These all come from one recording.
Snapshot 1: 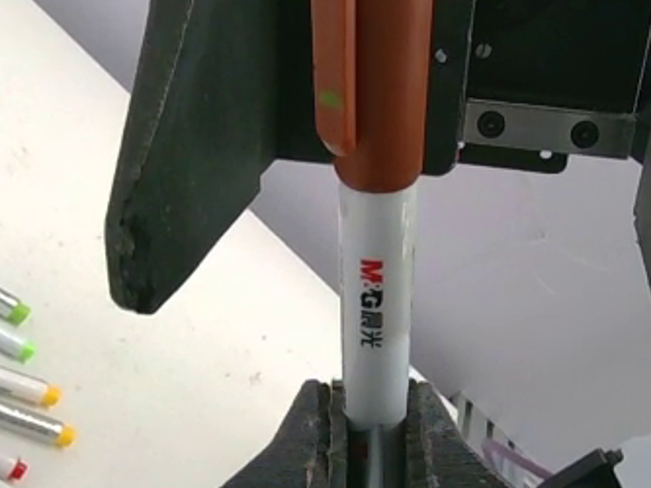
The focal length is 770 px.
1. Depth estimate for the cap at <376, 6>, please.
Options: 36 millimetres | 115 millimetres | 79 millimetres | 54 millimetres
79 millimetres
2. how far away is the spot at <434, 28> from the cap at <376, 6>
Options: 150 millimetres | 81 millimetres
81 millimetres
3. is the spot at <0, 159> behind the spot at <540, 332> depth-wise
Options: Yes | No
No
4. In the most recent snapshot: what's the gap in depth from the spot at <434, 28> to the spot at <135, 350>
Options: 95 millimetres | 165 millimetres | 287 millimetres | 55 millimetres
287 millimetres
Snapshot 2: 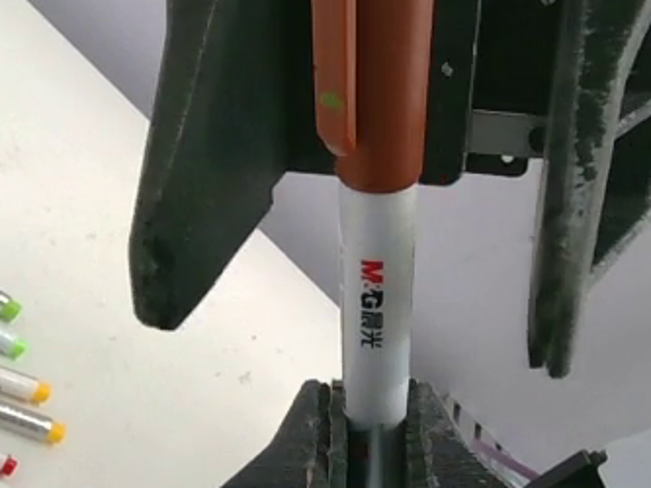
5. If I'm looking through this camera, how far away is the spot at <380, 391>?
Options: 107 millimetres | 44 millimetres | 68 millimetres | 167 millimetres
107 millimetres
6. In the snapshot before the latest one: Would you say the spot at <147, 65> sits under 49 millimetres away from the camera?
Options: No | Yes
No
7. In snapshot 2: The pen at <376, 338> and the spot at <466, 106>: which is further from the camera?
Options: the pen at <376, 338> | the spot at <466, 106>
the spot at <466, 106>
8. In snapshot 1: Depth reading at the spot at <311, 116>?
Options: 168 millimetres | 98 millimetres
168 millimetres
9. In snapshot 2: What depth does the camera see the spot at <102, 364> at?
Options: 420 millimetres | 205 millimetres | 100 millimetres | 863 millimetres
420 millimetres
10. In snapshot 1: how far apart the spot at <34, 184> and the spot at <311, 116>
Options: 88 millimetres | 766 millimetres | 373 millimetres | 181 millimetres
373 millimetres
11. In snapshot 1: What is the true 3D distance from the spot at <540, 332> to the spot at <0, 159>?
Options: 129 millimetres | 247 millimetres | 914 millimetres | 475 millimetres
475 millimetres
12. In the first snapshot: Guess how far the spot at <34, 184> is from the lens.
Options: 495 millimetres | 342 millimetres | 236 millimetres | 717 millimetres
495 millimetres
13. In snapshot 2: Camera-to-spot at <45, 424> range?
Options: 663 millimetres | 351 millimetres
351 millimetres
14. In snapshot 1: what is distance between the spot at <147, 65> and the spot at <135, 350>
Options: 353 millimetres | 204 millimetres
353 millimetres
